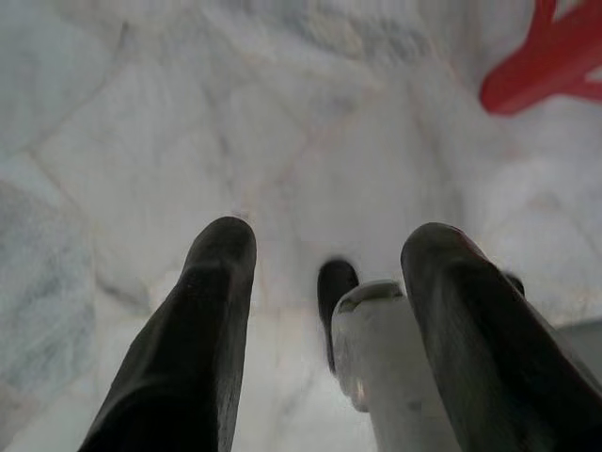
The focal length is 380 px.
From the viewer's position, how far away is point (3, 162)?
26.00 inches

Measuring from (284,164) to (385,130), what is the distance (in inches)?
7.10

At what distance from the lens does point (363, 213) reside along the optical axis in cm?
65.1

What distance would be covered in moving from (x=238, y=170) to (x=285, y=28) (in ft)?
0.836

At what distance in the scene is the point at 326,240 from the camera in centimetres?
65.3

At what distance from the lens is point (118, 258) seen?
66.5cm

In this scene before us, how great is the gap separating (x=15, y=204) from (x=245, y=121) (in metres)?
0.429

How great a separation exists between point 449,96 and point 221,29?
404 mm

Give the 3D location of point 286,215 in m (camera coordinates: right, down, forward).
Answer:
(-0.030, -0.021, 0.654)

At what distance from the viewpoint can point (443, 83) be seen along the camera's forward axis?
643 mm

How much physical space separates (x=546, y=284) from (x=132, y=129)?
763 millimetres

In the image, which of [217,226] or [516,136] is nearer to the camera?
[217,226]

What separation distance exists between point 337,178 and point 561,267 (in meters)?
0.413

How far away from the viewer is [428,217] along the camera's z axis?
64.8 centimetres

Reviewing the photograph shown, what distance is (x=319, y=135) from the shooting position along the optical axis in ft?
2.129

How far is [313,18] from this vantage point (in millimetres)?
643

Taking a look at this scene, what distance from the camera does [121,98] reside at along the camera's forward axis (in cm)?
65.5

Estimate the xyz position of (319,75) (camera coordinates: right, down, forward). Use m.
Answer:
(0.026, -0.258, 0.646)

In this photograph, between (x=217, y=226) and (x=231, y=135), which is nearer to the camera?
(x=217, y=226)

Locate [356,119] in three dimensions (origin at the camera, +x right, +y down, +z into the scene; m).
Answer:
(0.089, -0.184, 0.647)

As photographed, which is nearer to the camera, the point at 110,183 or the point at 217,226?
the point at 217,226
